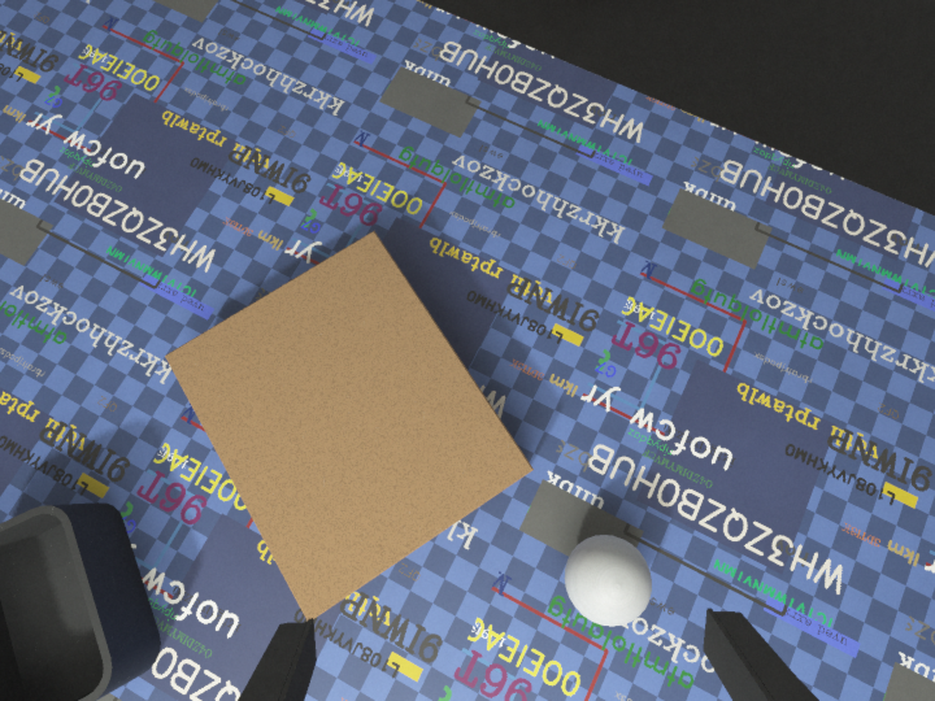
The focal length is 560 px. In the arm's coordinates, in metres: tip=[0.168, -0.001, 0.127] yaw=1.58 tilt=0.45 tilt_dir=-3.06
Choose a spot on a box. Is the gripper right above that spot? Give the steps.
Box: at (346, 422)
Going straight down, the gripper lands at: (488, 533)
Offset right in the image ≈ -0.073 m
Offset up in the image ≈ 0.060 m
Image right, in the arm's axes = (cos(yaw), sin(yaw)) = (cos(1.58), sin(1.58)) = (-0.009, 1.000)
Image up, in the arm's axes = (-sin(yaw), cos(yaw)) = (-1.000, -0.009)
Move = offset right × image right + offset up × image up = -0.073 × (-0.009, 1.000) + 0.060 × (-1.000, -0.009) = (-0.059, -0.074) m
Target = tip + move = (0.168, -0.001) + (-0.059, -0.074) = (0.109, -0.075) m
Distance to move = √((-0.059)² + (-0.074)²) = 0.095 m
Lined up (within 0.02 m)? 0.095 ≥ 0.02, so no
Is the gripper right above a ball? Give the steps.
Ball: at (608, 580)
Going straight down, the gripper lands at: (488, 533)
Offset right in the image ≈ 0.055 m
Offset up in the image ≈ -0.019 m
Image right, in the arm's axes = (cos(yaw), sin(yaw)) = (cos(1.58), sin(1.58)) = (-0.009, 1.000)
Image up, in the arm's axes = (-sin(yaw), cos(yaw)) = (-1.000, -0.009)
Move = offset right × image right + offset up × image up = 0.055 × (-0.009, 1.000) + (-0.019) × (-1.000, -0.009) = (0.019, 0.055) m
Target = tip + move = (0.168, -0.001) + (0.019, 0.055) = (0.187, 0.054) m
Distance to move = √(0.019² + 0.055²) = 0.058 m
Lined up (within 0.02 m)? 0.058 ≥ 0.02, so no
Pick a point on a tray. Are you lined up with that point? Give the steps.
Tray: at (56, 608)
Going straight down, the gripper lands at: (488, 533)
Offset right in the image ≈ -0.234 m
Offset up in the image ≈ -0.033 m
Image right, in the arm's axes = (cos(yaw), sin(yaw)) = (cos(1.58), sin(1.58)) = (-0.009, 1.000)
Image up, in the arm's axes = (-sin(yaw), cos(yaw)) = (-1.000, -0.009)
Move = offset right × image right + offset up × image up = -0.234 × (-0.009, 1.000) + (-0.033) × (-1.000, -0.009) = (0.035, -0.234) m
Target = tip + move = (0.168, -0.001) + (0.035, -0.234) = (0.203, -0.235) m
Distance to move = √(0.035² + (-0.234)²) = 0.237 m
Lined up (within 0.02 m)? 0.237 ≥ 0.02, so no
